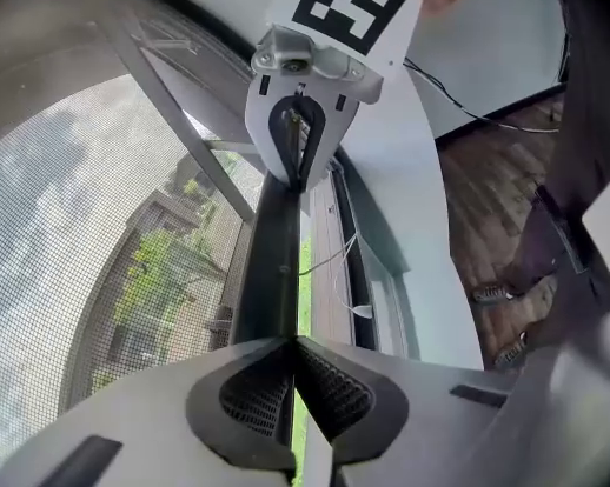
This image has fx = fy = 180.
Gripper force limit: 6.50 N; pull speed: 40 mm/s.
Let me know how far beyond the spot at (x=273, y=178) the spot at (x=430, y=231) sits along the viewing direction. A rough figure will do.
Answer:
0.59 m.
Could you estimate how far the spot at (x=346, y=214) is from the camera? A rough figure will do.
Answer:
0.39 m.
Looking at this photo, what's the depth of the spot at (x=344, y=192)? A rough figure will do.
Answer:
Roughly 0.43 m from the viewpoint.
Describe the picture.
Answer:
A wide-angle view shows grippers at a dark bar by a mesh-screened window, with a house, greenery and cloudy sky outside and a person standing on a wooden floor to the right.
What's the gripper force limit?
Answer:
6.50 N
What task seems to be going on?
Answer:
A gripper seems to be handling a dark bar at a window, perhaps to open or close it or its screen.
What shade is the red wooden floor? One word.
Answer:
Brown; it isn't red.
